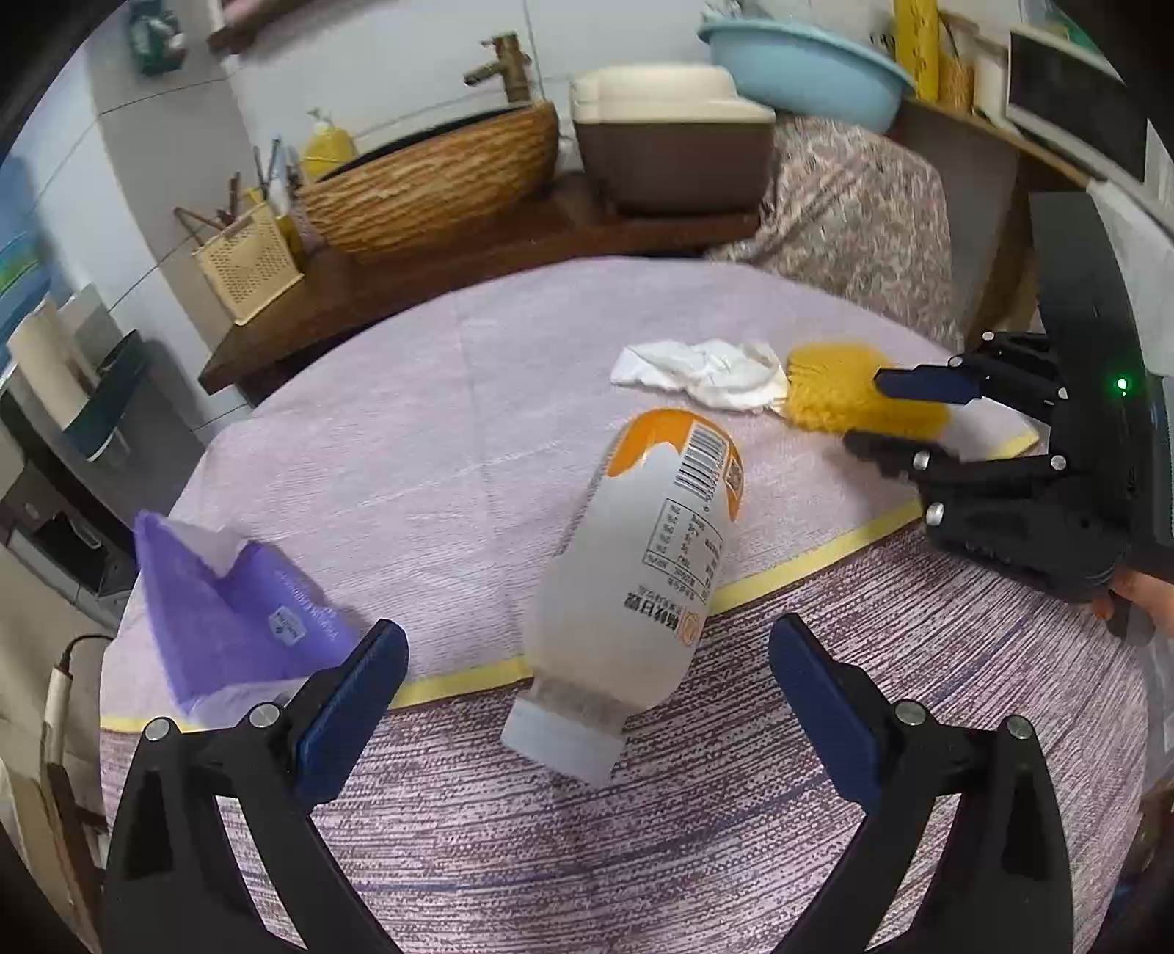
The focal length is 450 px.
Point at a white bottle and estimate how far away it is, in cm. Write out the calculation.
Position in the image: (646, 557)
Edge pixels: (548, 565), (706, 621)
Apparent size = √((706 − 548)² + (621 − 565)²) = 168 px
Real size ≈ 5.6 cm
Depth = focal length × real size / apparent size = 450 × 5.6 / 168 = 15.0 cm
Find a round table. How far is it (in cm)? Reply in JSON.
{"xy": [660, 843], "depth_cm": 13.2}
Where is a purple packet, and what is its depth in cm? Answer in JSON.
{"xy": [227, 609], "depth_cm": 16.0}
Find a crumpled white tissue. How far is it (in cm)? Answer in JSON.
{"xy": [704, 370], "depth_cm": 23.5}
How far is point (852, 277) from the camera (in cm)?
51.5
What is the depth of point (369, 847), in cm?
13.4
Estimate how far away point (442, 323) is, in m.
0.340
